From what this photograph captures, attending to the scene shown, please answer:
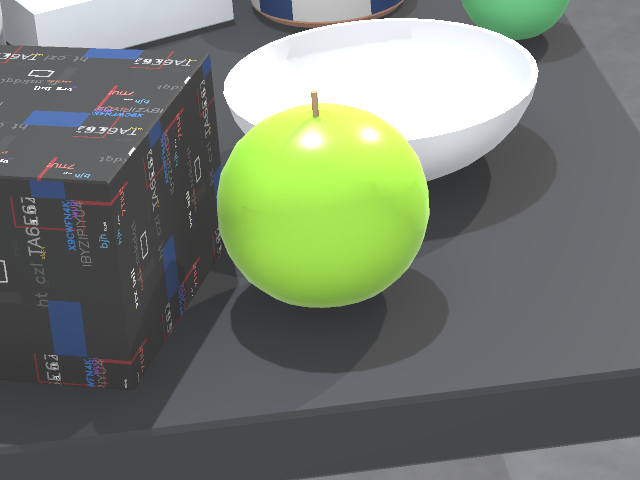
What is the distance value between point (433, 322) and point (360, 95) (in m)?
0.202

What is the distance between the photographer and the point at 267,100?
99.0 centimetres

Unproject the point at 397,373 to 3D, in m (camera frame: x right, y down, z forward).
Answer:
(0.029, 0.050, 0.806)

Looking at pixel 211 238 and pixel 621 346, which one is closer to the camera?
pixel 621 346

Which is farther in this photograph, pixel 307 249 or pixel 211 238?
pixel 211 238

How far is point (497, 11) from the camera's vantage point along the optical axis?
1058 mm

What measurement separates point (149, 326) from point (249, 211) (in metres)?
0.058

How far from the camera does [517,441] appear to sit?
803 mm

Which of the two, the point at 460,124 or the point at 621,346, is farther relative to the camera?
the point at 460,124

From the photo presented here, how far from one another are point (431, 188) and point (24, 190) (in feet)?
0.743

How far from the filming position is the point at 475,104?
0.990 metres

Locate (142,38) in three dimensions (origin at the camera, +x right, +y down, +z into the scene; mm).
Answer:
(-92, -104, 1116)

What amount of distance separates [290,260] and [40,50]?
5.94 inches

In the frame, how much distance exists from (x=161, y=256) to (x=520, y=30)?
12.06 inches

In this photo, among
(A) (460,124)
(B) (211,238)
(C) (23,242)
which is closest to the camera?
(C) (23,242)

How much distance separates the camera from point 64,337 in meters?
0.804

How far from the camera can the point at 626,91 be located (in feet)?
10.742

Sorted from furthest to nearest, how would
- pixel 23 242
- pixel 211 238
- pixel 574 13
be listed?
1. pixel 574 13
2. pixel 211 238
3. pixel 23 242

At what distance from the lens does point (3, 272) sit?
2.617 ft

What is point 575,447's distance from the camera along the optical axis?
7.921ft

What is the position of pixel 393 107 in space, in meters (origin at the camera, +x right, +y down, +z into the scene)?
(0.034, -0.062, 1.008)

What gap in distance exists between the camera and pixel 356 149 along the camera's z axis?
0.816 metres

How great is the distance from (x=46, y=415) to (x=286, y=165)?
0.129 meters
